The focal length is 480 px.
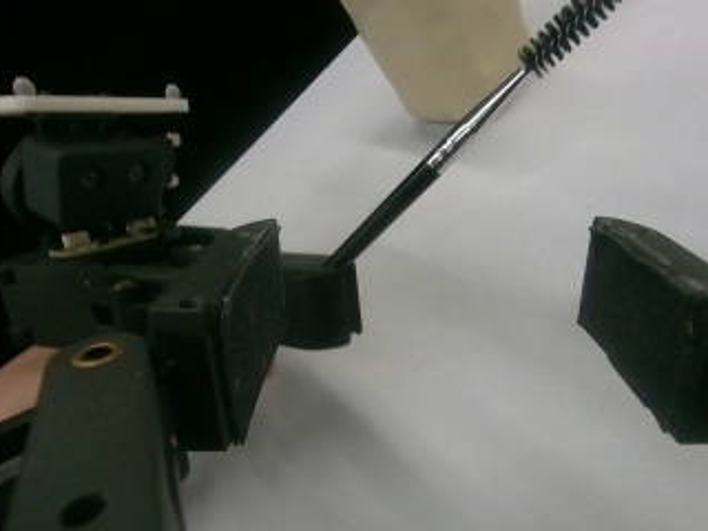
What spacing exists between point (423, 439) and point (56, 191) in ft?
0.557

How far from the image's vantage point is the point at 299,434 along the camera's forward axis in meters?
0.250

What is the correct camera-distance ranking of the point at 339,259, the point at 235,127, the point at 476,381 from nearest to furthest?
the point at 339,259 → the point at 476,381 → the point at 235,127

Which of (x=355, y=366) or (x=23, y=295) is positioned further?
(x=355, y=366)

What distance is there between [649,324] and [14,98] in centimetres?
18.8

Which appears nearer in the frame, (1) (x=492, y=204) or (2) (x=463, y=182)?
(1) (x=492, y=204)

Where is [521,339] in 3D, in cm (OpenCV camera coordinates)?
(7.5, 3.3, 21.0)

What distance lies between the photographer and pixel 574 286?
21.1 centimetres

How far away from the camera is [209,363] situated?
0.240 feet

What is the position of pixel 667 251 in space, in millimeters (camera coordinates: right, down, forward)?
(55, -2, 79)

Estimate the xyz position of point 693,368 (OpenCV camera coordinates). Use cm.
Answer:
(5.1, 1.6, 6.7)

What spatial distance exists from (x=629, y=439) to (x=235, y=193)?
1.294ft

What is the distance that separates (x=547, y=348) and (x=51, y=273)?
0.188 metres

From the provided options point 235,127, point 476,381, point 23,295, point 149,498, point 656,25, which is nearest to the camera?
point 149,498

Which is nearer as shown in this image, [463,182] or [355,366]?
[355,366]

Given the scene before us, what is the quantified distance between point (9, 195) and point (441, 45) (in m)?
0.225

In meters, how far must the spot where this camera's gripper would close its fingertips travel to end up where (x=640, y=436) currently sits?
0.110

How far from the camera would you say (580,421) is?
0.175 meters

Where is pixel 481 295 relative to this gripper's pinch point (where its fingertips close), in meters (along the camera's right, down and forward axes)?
(0.045, 0.009, 0.127)

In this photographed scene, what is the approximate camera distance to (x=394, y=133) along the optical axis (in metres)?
0.377

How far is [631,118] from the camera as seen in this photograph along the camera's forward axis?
0.251m

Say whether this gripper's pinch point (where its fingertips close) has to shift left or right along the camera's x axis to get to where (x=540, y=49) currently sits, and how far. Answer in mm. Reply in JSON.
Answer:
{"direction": "right", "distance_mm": 19}

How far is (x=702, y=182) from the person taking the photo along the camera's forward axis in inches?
8.03

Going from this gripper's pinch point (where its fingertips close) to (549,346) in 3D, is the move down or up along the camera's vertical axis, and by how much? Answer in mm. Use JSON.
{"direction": "down", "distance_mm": 28}

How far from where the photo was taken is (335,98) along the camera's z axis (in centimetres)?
48.1

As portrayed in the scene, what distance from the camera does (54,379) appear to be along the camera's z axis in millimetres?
68

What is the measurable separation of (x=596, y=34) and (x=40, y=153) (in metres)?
0.329
